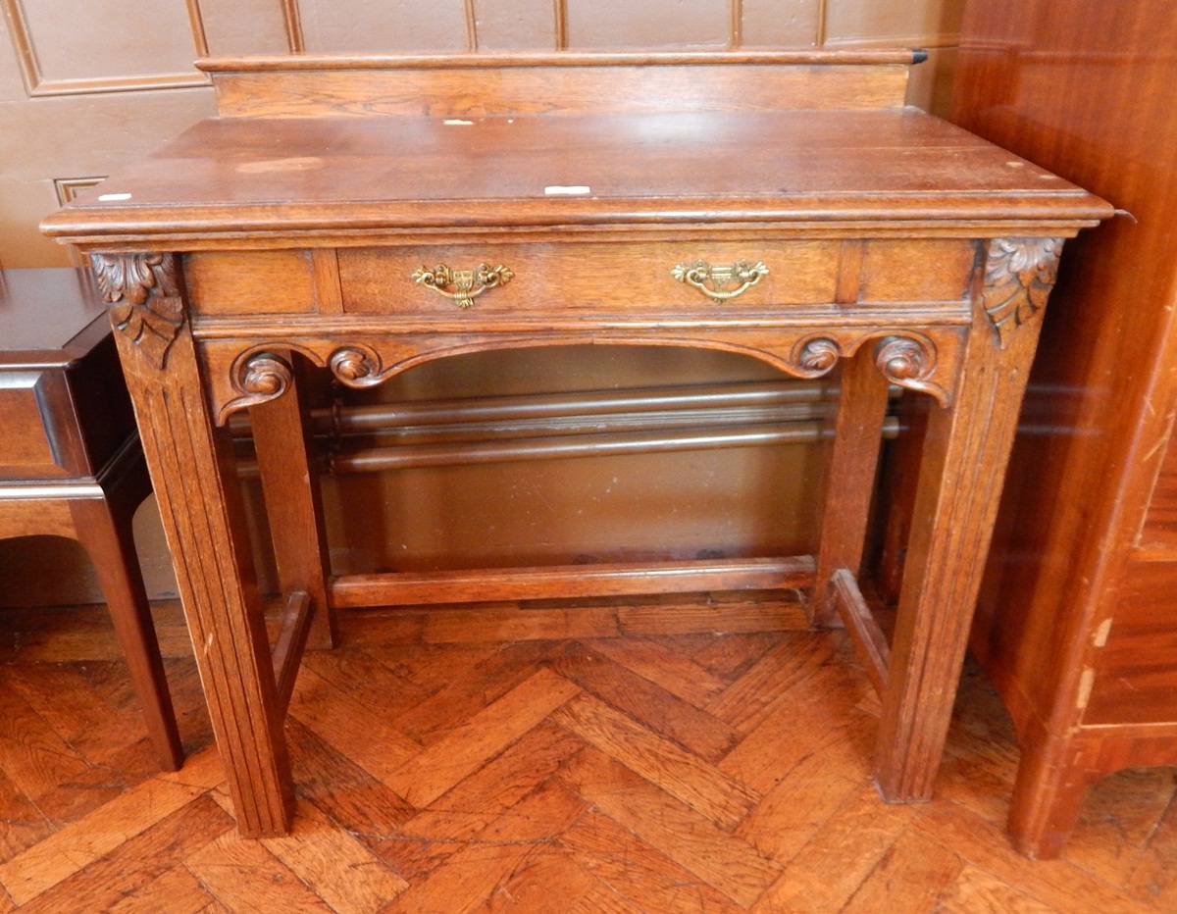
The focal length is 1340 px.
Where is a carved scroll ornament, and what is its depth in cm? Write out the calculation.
Location: (142, 299)
Edge pixels: (122, 253), (166, 361)
Apparent span = √((166 - 122)² + (361 - 253)²) = 117 px
Actual span ≈ 11.7 cm
Depth = focal length × actual span / apparent span = 1340 × 11.7 / 117 = 134.0 cm
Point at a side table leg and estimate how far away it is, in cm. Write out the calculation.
Location: (204, 531)
Edge pixels: (133, 253), (275, 832)
Apparent span = √((275 - 133)² + (832 - 253)²) = 596 px
Actual span ≈ 65.6 cm
Depth = focal length × actual span / apparent span = 1340 × 65.6 / 596 = 147.5 cm
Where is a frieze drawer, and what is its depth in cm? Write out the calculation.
Location: (583, 277)
Edge pixels: (342, 280), (837, 273)
Apparent span = √((837 - 342)² + (280 - 273)²) = 495 px
Actual span ≈ 50.1 cm
Depth = focal length × actual span / apparent span = 1340 × 50.1 / 495 = 135.6 cm
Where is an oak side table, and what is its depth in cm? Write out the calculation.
Location: (571, 258)
Edge pixels: (118, 324), (1041, 307)
Apparent span = √((1041 - 118)² + (324 - 307)²) = 923 px
Actual span ≈ 96.6 cm
Depth = focal length × actual span / apparent span = 1340 × 96.6 / 923 = 140.2 cm
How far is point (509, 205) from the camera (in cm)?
129.8
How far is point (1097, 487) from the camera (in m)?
1.440
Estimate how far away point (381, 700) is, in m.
1.918
